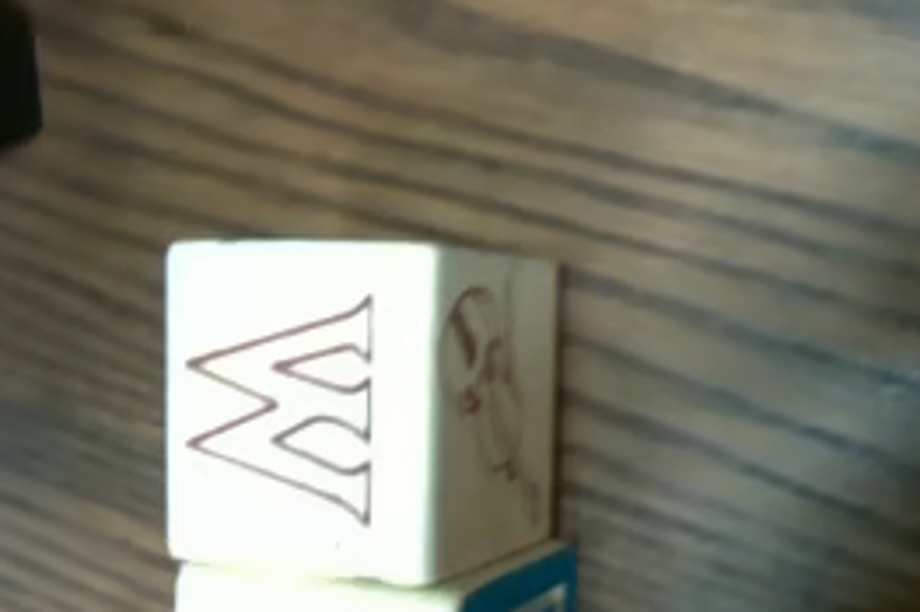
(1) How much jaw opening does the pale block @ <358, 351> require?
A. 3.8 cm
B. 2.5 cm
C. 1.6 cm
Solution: A.
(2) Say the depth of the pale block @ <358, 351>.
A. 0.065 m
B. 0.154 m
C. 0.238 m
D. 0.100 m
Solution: D.
